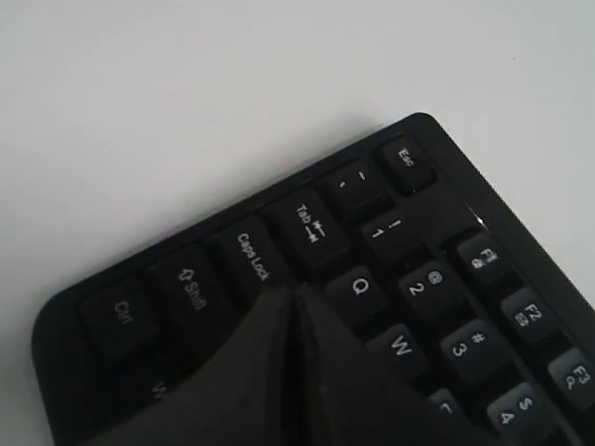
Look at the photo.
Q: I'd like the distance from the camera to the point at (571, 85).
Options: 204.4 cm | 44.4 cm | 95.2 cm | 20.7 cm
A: 20.7 cm
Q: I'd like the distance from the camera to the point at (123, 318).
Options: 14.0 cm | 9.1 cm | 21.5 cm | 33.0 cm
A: 14.0 cm
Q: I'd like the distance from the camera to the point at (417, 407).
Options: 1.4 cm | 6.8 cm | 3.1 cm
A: 6.8 cm
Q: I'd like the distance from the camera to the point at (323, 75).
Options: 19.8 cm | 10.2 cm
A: 19.8 cm
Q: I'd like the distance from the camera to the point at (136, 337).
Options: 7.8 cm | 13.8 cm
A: 13.8 cm
